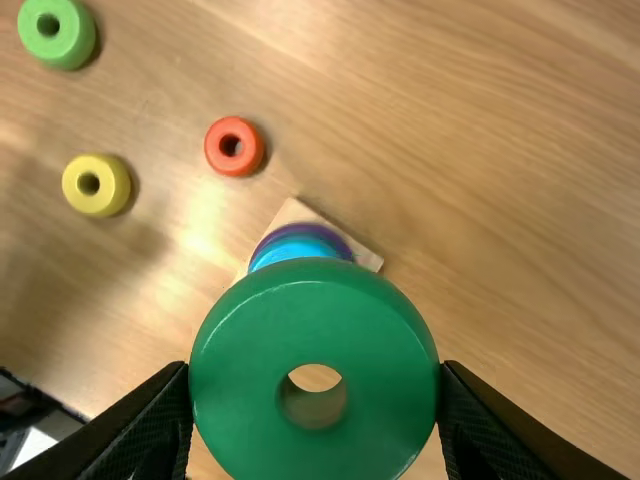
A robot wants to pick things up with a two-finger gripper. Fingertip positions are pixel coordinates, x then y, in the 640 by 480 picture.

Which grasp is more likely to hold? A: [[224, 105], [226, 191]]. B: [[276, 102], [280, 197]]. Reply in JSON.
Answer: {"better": "A", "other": "misses"}

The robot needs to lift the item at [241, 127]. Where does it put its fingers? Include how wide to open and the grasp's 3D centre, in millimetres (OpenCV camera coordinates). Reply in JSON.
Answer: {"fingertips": [[218, 188], [255, 109]], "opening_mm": 65, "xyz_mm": [-58, -70, 292]}

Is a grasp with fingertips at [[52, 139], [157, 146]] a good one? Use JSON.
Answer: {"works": false, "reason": "slips"}

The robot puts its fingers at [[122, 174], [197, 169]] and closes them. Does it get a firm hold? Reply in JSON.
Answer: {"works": false, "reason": "finger_hits_object"}

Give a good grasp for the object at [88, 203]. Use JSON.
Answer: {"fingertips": [[102, 141], [102, 228]]}

